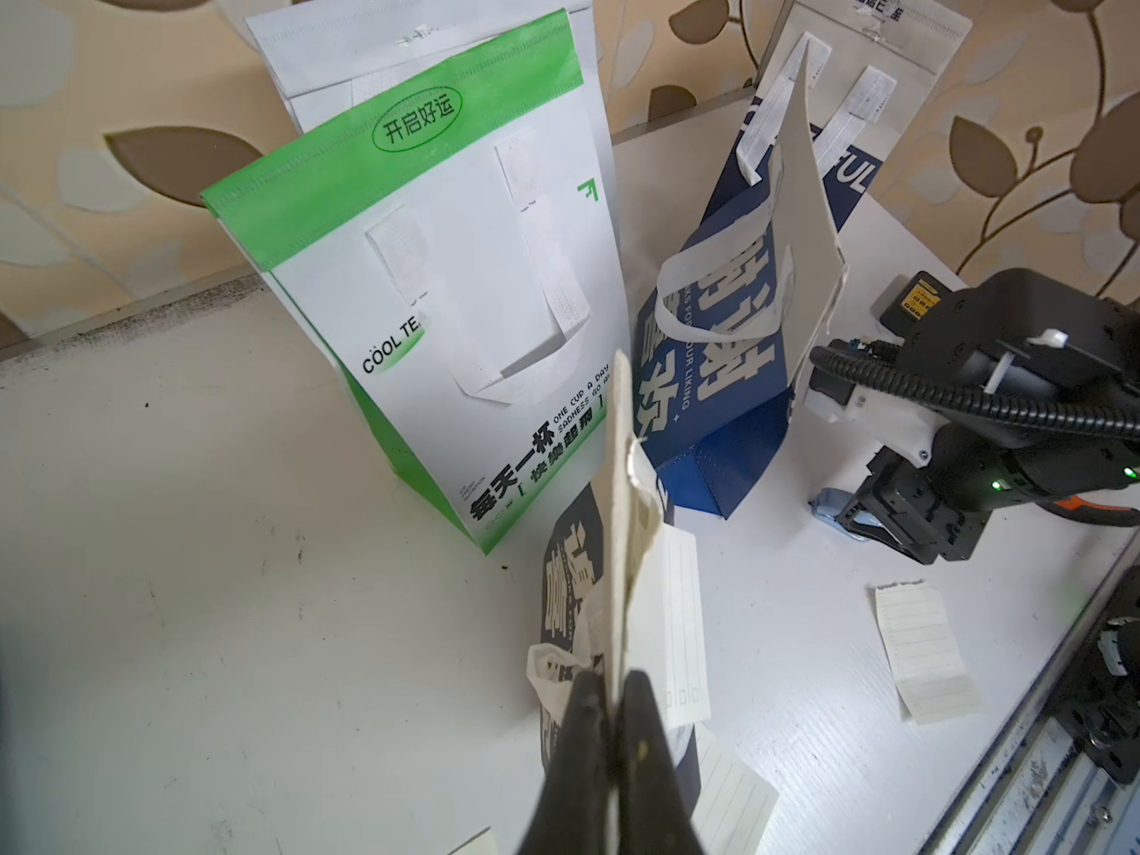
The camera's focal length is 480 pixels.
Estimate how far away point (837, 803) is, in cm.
35.2
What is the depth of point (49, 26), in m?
0.309
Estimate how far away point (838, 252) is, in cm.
20.4
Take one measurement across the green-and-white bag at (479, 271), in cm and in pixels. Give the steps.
Actual size ≈ 25.3 cm
Endpoints: (378, 94), (578, 445)
Size in pixels = √((578 − 378)² + (445 − 94)²) = 404 px
